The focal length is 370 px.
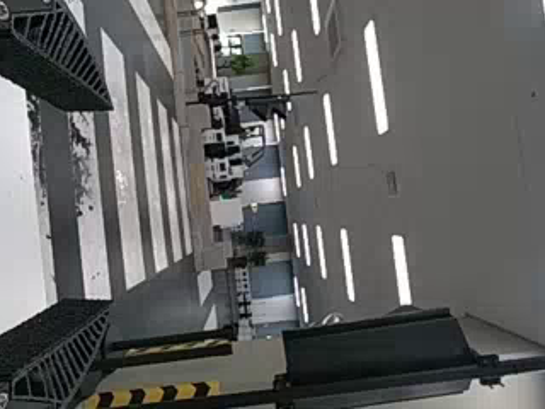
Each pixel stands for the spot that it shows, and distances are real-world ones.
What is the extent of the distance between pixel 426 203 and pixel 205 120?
181.41 inches

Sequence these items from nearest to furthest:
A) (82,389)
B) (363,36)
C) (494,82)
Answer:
(82,389), (494,82), (363,36)

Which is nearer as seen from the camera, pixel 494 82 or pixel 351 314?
pixel 494 82

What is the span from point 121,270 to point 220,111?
22.622ft

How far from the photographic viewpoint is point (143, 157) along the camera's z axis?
3916 millimetres

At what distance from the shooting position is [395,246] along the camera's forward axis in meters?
4.247

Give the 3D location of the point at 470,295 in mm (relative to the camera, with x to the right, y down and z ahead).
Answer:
(1512, 699, 2946)

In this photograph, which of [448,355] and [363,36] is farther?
[363,36]

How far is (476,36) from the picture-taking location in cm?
253.9

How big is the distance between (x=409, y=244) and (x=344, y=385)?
109.56 inches

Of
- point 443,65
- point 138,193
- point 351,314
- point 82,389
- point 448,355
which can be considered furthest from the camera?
point 351,314

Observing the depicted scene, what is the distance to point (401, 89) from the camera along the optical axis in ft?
12.232

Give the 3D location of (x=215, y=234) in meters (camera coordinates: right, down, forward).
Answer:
(-1.488, 0.768, 9.473)

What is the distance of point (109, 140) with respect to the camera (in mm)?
2962

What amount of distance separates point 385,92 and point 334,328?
3.229 meters

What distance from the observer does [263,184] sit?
13025mm

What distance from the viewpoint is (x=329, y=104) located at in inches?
256.05

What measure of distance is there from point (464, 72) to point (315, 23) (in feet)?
15.199

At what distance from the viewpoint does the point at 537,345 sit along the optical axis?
7.541 feet

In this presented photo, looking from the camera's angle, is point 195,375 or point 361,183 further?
point 361,183

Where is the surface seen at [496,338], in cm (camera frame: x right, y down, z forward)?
(143.2, 86.1, 248.1)

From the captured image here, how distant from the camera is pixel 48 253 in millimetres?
1877

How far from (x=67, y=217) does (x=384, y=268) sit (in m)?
3.797
